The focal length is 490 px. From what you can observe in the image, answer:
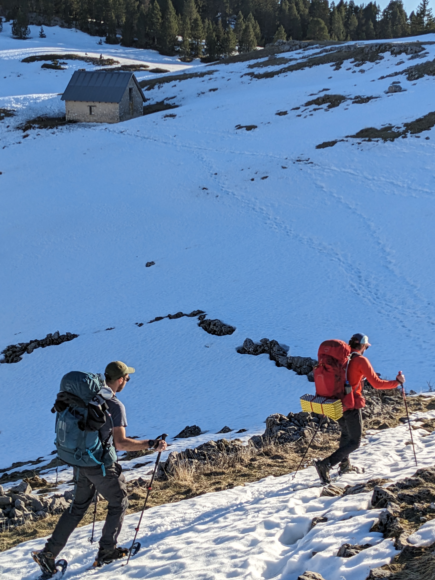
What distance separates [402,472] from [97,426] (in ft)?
13.1

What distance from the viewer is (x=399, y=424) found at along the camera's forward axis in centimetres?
846

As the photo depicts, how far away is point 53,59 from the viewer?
68585 millimetres

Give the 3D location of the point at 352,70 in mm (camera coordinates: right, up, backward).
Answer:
(12526, 20455, -45905)

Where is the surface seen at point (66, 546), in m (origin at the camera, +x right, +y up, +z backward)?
(-1.64, -2.78, -5.33)

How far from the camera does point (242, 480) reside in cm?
702

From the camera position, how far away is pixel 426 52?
143 feet

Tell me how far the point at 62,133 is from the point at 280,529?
143 ft

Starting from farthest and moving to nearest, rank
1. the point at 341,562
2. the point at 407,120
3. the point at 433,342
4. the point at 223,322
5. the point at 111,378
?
the point at 407,120
the point at 223,322
the point at 433,342
the point at 111,378
the point at 341,562

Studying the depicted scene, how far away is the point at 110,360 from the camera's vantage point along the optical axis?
15.3 metres

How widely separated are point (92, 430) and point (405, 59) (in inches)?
1893

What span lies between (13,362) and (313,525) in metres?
13.9

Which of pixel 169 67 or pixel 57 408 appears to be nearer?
pixel 57 408

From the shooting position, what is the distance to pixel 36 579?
4742 mm

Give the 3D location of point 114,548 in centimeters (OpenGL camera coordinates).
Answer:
(-101, -256, -486)

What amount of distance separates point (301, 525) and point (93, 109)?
163ft

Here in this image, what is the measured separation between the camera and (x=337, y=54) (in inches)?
2076

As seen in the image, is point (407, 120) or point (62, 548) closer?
point (62, 548)

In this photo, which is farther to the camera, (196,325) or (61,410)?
(196,325)

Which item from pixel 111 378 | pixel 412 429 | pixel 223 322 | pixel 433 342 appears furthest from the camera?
pixel 223 322

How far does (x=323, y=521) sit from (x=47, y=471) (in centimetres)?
610

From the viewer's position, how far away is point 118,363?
4.85 m

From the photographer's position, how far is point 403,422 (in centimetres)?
855
